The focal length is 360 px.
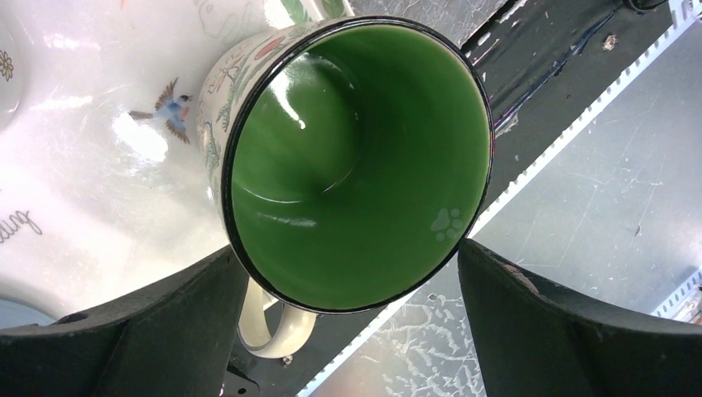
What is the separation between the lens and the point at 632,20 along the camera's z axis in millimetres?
276

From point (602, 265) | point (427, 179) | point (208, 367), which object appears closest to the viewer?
point (208, 367)

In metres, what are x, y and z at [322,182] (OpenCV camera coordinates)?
(-0.021, -0.011, 0.220)

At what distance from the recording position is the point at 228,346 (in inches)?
4.82

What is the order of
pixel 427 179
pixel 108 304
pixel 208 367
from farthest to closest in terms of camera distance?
pixel 427 179, pixel 208 367, pixel 108 304

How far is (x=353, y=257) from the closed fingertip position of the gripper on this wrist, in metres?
0.02

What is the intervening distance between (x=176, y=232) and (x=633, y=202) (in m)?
0.42

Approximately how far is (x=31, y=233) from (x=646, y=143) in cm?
47.9

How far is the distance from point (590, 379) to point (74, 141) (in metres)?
0.23

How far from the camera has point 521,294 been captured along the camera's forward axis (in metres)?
0.09

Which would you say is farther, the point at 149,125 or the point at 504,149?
the point at 504,149

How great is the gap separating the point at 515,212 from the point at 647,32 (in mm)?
177

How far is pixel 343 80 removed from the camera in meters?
0.20

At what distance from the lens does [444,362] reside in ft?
1.16

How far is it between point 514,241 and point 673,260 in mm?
274

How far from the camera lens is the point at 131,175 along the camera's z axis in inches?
7.57

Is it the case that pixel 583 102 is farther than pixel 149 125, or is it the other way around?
pixel 583 102

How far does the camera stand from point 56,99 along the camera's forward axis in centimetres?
16.9

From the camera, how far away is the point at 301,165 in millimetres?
212

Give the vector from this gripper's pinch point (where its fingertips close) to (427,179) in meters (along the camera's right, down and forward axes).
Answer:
(0.035, -0.028, 0.019)

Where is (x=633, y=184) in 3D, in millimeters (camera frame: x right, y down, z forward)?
(278, -16, 356)

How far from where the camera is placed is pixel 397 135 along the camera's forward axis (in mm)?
184

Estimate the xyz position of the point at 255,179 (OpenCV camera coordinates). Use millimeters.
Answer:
(-57, -12, 202)

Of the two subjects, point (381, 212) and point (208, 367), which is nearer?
point (208, 367)

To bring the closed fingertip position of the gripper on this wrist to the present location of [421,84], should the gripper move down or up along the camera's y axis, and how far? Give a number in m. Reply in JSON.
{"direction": "up", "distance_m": 0.065}

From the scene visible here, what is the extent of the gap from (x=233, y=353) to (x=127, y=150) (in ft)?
0.54

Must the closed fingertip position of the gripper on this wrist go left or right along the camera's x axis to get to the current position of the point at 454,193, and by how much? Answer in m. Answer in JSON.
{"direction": "right", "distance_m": 0.045}
